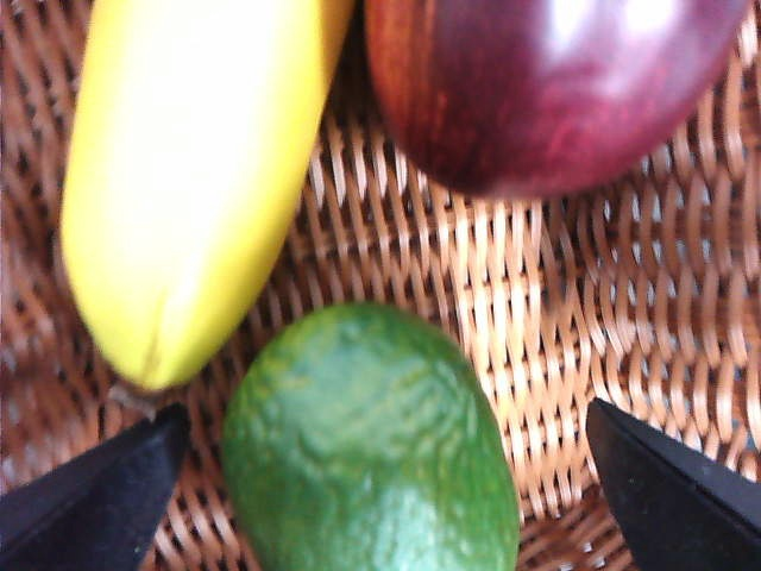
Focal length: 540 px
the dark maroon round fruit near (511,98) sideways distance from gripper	Right by 1.7 centimeters
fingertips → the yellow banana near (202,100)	7.6 centimeters
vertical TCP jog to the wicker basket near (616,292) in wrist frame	Up by 1.9 centimeters
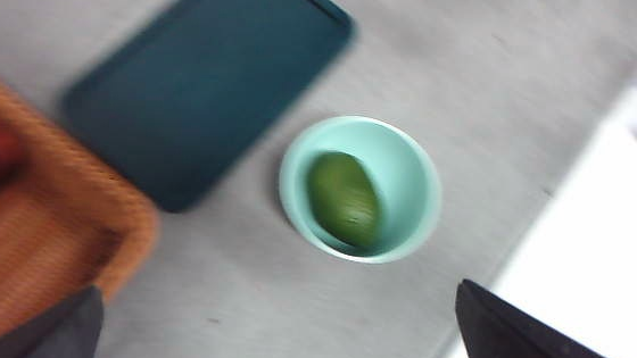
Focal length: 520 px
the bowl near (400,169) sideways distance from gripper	Right by 10.1 centimeters
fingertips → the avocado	29.4 centimeters
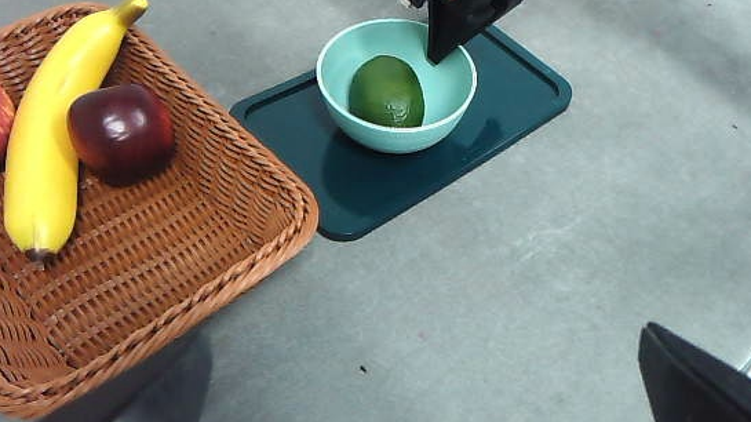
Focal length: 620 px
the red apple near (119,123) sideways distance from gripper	Left by 20.1 centimeters
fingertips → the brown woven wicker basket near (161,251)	34.4 centimeters
